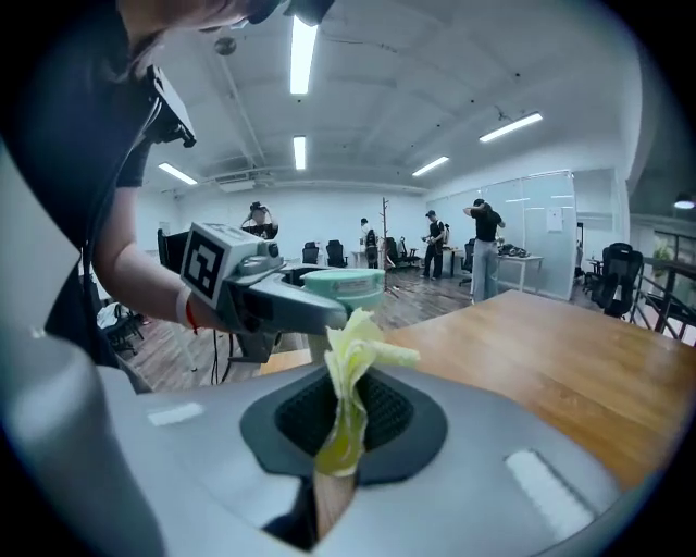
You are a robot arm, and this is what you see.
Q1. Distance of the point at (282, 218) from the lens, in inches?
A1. 176.0 in.

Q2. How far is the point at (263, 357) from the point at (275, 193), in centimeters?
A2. 529.2 cm.

